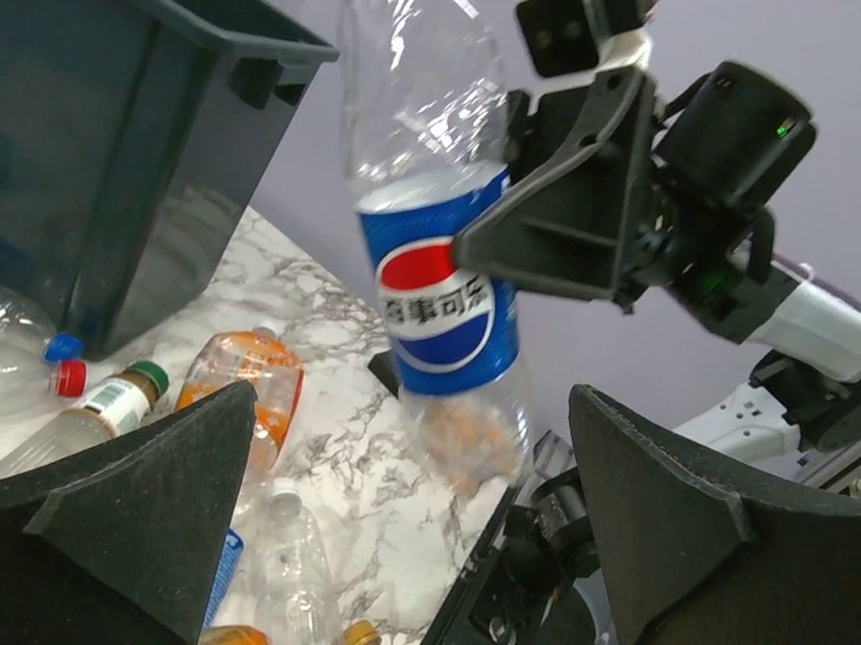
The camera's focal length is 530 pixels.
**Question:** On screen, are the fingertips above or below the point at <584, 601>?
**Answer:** above

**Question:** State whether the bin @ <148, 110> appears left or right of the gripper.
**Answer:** left

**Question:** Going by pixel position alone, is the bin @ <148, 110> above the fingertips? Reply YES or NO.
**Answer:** YES

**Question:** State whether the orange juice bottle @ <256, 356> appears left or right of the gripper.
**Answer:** left

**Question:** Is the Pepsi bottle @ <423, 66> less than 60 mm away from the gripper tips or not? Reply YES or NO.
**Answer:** NO

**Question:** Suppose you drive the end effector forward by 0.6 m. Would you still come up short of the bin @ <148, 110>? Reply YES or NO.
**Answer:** NO

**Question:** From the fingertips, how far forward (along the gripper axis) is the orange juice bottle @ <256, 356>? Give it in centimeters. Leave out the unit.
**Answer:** 25.0

